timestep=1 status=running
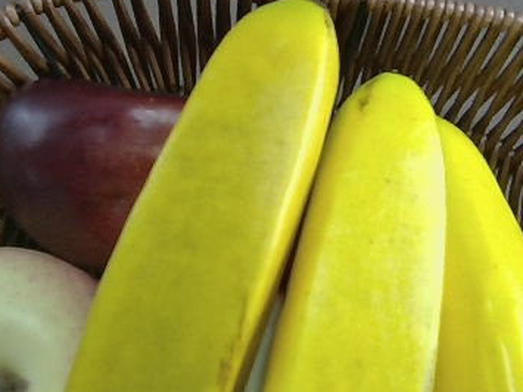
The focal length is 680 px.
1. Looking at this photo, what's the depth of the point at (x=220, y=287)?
About 15 cm from the camera.
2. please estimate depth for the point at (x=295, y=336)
The point at (x=295, y=336) sits about 15 cm away.
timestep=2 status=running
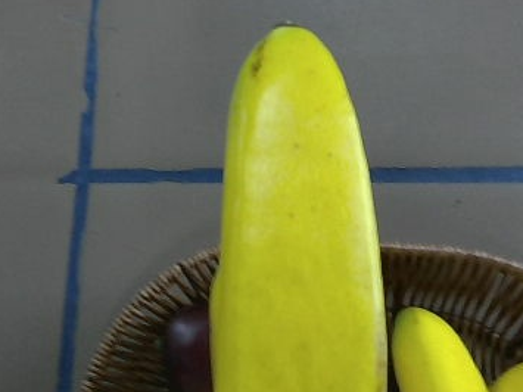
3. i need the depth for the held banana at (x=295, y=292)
Depth: 12 cm.
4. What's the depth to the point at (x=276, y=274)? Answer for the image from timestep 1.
Somewhere near 16 cm.
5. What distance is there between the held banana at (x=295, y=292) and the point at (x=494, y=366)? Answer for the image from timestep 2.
The distance is about 32 cm.
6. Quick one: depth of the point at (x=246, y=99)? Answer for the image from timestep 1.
Around 16 cm.
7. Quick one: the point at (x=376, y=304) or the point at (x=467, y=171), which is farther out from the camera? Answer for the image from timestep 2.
I'd go with the point at (x=467, y=171).
